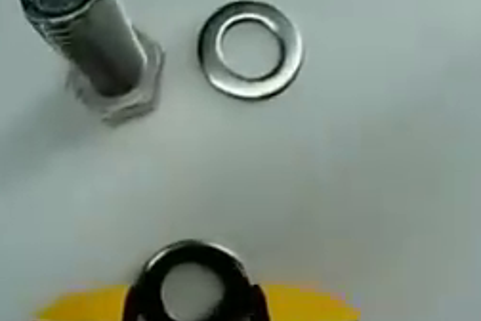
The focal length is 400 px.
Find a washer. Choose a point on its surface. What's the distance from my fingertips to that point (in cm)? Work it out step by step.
Where the fingertips would meet: at (180, 266), depth: about 12.4 cm
Washer: at (241, 86), depth: about 13.9 cm
Ahead = object depth - fingertip depth = 13.9 - 12.4 = 1.5 cm
Right of the fingertips: about 2.1 cm
Down from the fingertips: about -5.8 cm
Straight-line distance = sqrt(ahead^2 + right^2 + down^2) = sqrt(1.5^2 + 2.1^2 + (-5.8)^2) = 6.3 cm
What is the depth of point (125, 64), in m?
0.11
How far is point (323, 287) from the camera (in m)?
0.13
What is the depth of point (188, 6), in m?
0.15
